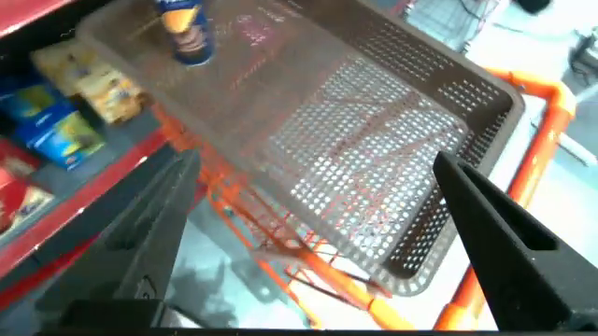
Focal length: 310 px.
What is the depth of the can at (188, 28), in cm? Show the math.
Actual span ≈ 5.1 cm
Endpoints: (170, 34), (206, 24)
Span in the image = √((206 - 170)² + (34 - 24)²) = 37 px
Depth = focal length · actual span / span in the image = 310 · 5.1 / 37 = 42.7 cm
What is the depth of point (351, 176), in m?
0.434
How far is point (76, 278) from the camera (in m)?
0.066
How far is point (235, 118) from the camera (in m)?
0.449
